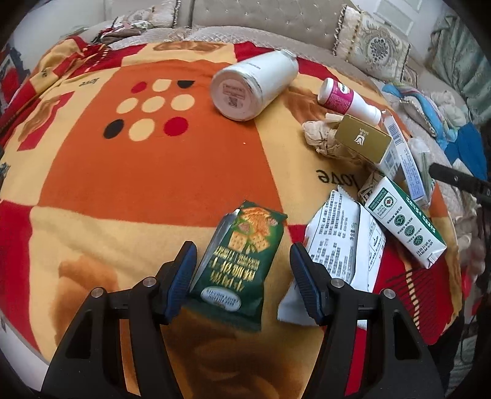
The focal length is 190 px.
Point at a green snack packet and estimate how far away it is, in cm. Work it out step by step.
Position in the image: (242, 255)
Endpoints: (203, 255), (269, 271)
Apparent size = sqrt((269 - 203)**2 + (271 - 255)**2) = 68 px
Real size ~ 4.1 cm
Depth = focal length * real size / apparent size = 190 * 4.1 / 68 = 11.5 cm
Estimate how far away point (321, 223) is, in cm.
14.7
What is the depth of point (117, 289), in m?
0.102
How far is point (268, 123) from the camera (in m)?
0.210
